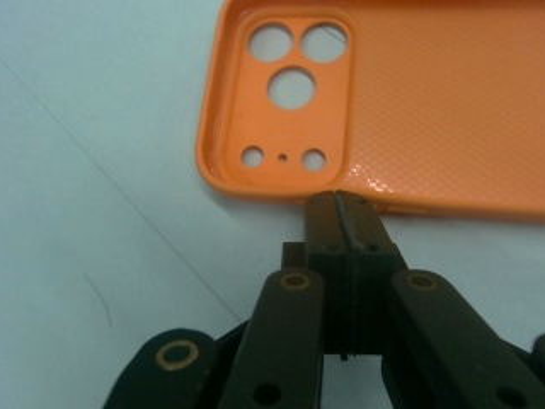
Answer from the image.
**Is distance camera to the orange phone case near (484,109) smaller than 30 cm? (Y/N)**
Y

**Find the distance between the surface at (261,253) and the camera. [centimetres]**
11.9 cm

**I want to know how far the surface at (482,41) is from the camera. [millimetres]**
116 mm

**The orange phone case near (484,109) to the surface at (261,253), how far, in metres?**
0.083 m

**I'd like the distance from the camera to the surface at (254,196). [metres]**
0.120 m

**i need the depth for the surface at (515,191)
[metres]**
0.103 m

